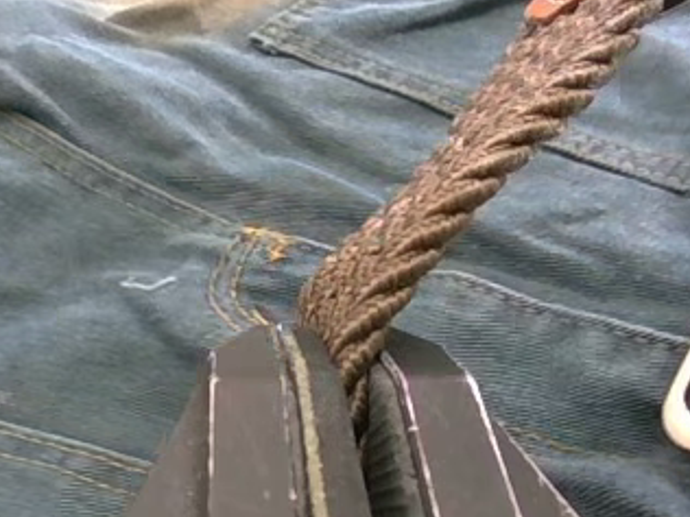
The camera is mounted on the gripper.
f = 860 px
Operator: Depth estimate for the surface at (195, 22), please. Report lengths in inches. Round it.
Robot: 14 inches
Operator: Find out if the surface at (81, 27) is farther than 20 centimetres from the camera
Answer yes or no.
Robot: yes
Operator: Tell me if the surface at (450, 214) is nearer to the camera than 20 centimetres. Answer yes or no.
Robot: yes
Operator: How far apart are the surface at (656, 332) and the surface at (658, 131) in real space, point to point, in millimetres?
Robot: 84 millimetres
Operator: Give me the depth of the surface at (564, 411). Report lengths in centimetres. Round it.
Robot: 19 centimetres
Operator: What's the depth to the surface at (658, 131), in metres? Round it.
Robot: 0.26 metres
